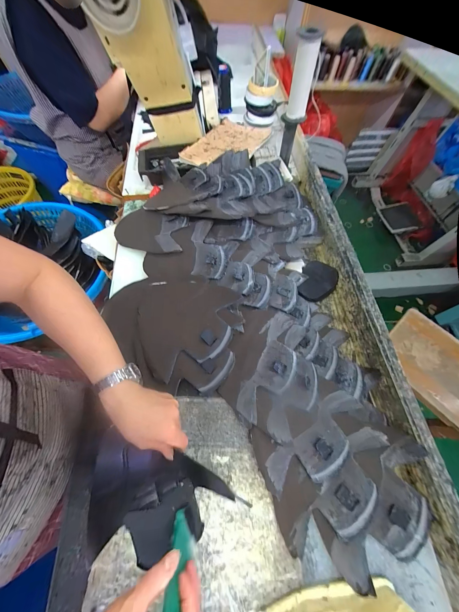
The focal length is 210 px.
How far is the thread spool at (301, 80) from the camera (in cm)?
48.2
